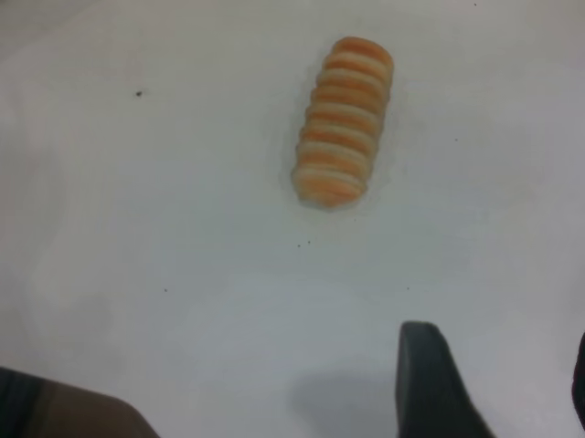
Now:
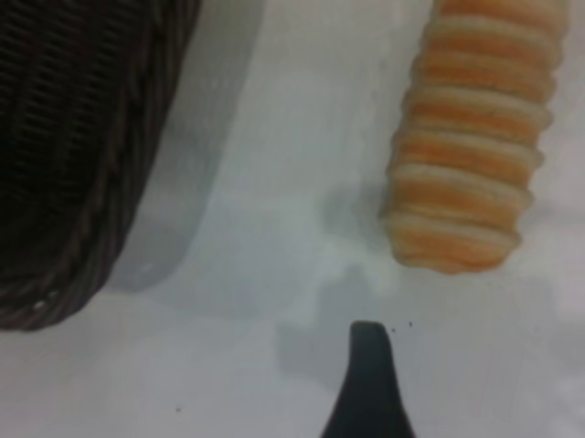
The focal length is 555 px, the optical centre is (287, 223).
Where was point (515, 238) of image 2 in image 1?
[362, 183]
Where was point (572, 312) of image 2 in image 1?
[402, 237]
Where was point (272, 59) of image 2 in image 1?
[233, 93]
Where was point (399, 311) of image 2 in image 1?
[303, 234]
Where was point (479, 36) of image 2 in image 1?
[343, 78]
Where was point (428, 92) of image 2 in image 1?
[317, 106]
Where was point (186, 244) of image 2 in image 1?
[175, 192]
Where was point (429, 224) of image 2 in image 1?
[316, 171]
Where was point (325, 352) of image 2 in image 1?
[258, 257]
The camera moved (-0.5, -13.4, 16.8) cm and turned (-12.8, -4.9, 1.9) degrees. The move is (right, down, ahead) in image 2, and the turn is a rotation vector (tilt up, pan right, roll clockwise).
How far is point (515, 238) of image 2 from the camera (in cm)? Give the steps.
Same point in image 1: (362, 183)
Lens distortion: small
With the camera's turn undone = (362, 183) rotated by (12.8, 4.9, -1.9) degrees = (412, 49)
Shift in y = 49 − 238 = -189 px
Pixels from centre = 49 − 223 = -174 px
Depth = (focal length × move down − pixels from centre × move ahead) / shift = (555 × (-13.4) − (-174) × 16.8) / (-189) = (-7437 − (-2923.2)) / (-189) = -4513.8 / (-189) = 23.9 cm
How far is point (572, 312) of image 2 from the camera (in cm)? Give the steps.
Same point in image 1: (402, 237)
Lens distortion: small
With the camera's turn undone = (402, 237) rotated by (12.8, 4.9, -1.9) degrees = (454, 106)
Shift in y = 106 − 312 = -206 px
Pixels from centre = 106 − 223 = -117 px
Depth = (focal length × move down − pixels from centre × move ahead) / shift = (555 × (-13.4) − (-117) × 16.8) / (-206) = (-7437 − (-1965.6)) / (-206) = -5471.4 / (-206) = 26.6 cm
